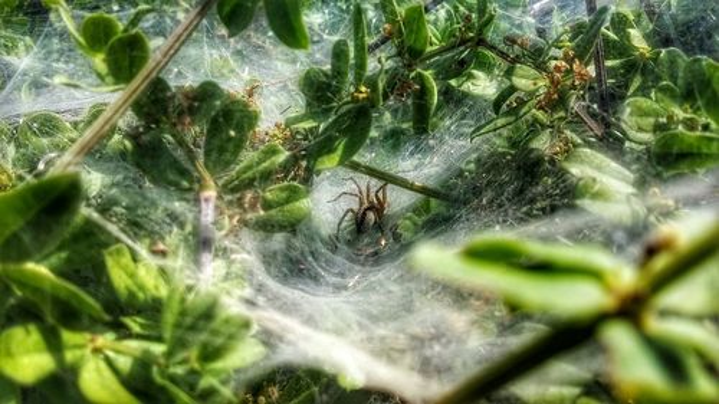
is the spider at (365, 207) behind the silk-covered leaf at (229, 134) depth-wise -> yes
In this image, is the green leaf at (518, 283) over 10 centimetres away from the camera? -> yes
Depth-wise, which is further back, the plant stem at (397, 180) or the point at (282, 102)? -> the point at (282, 102)
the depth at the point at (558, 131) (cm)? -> roughly 41.5 centimetres
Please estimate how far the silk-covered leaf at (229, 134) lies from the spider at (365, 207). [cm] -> roughly 11.4 centimetres
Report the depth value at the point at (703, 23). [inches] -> roughly 20.6 inches
